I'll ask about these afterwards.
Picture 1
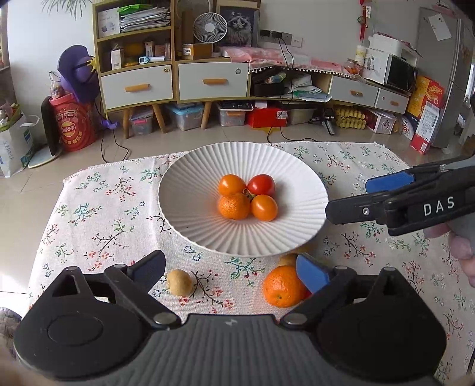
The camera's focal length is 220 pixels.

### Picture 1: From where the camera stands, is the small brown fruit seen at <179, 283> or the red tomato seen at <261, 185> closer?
the small brown fruit

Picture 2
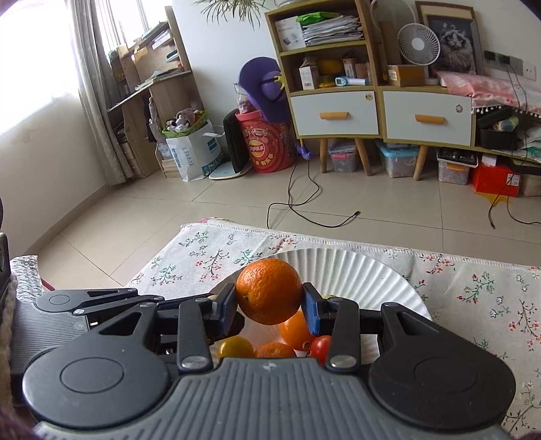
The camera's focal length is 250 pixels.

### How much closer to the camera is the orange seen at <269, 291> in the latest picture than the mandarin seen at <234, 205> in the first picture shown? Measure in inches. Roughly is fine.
5 in

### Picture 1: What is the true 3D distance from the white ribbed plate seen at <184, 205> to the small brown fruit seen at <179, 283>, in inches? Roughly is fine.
4 in

